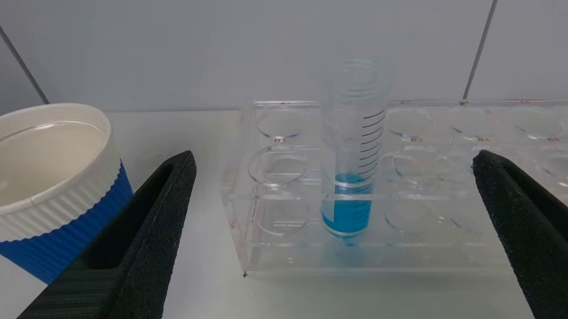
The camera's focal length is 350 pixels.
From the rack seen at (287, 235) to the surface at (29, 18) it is 0.285 meters.
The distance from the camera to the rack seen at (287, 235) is 0.251 meters.
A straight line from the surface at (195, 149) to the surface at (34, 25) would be 0.169 meters long.
